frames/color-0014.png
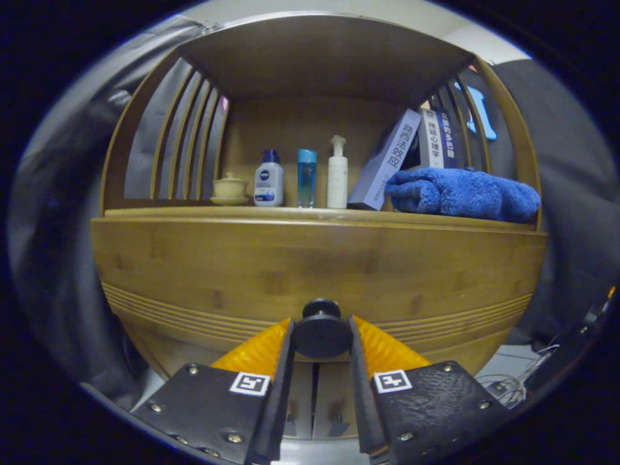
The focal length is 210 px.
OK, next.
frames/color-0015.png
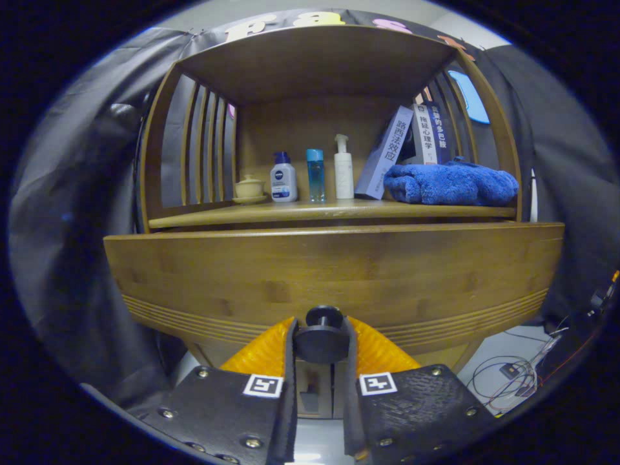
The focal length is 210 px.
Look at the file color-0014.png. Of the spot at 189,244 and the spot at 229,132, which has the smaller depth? The spot at 189,244.
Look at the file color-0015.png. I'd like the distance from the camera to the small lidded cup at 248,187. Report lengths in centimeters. 48.8 cm.
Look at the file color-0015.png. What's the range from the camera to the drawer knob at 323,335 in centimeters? 11.8 cm.
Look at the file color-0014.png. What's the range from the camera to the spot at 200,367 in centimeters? 6.4 cm.
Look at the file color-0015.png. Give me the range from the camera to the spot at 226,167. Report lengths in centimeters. 53.5 cm.
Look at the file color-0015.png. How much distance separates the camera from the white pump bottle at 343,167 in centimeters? 49.5 cm.
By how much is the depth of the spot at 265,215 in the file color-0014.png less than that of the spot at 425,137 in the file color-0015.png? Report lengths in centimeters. 19.8 cm.
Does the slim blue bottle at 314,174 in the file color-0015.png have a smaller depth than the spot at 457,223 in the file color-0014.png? No.
